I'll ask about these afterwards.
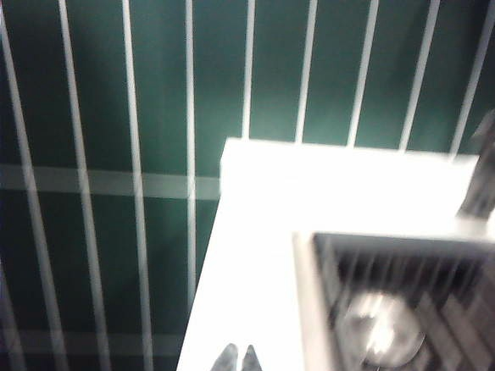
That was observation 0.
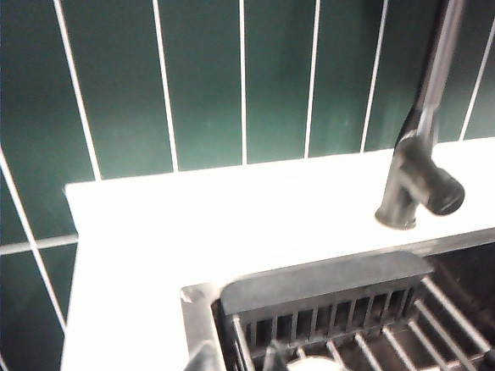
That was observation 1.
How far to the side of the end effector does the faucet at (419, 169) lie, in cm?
Best guess: 14.6 centimetres right.
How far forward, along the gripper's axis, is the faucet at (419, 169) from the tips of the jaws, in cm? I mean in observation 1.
That'd be 28.7 centimetres.
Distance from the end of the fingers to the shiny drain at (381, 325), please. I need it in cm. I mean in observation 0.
Around 34.1 centimetres to the shiny drain at (381, 325).
